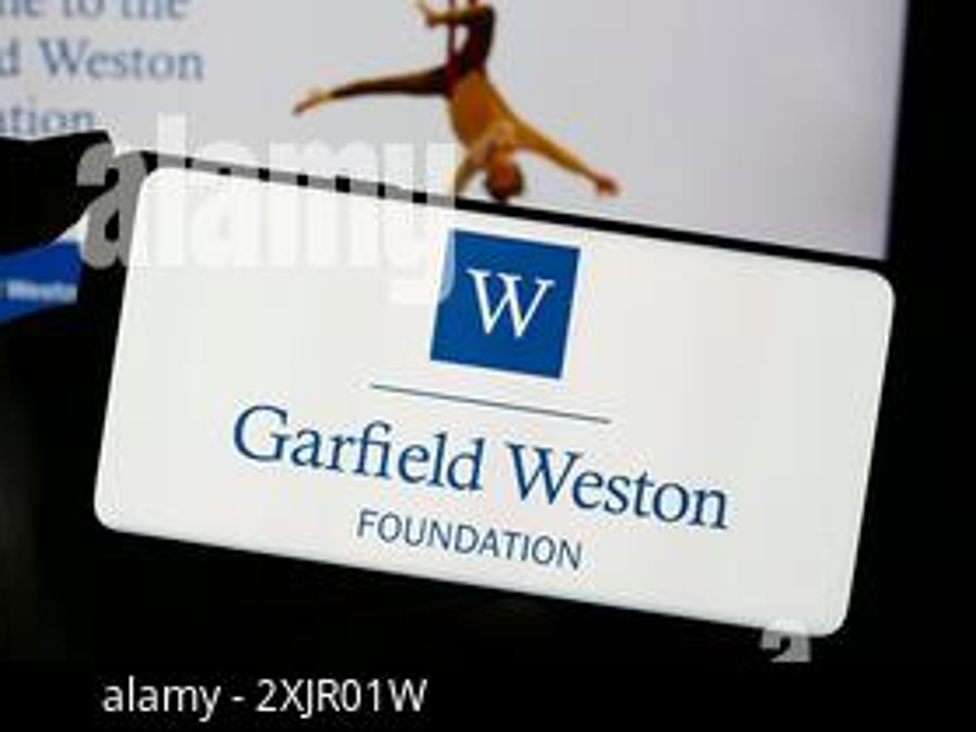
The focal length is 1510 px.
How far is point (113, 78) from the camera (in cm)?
62.6
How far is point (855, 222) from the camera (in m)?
0.63
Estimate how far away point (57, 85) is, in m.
0.62
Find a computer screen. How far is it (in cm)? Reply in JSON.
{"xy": [250, 12], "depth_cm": 62.8}
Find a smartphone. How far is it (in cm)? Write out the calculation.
Pixel: (494, 394)
Edge pixels: (117, 337), (865, 457)
Size in the image = sqrt((865 - 117)^2 + (457 - 337)^2) = 758 px
Physical size ≈ 14.4 cm
Distance from the camera = focal length * physical size / size in the image = 1510 * 14.4 / 758 = 28.7 cm
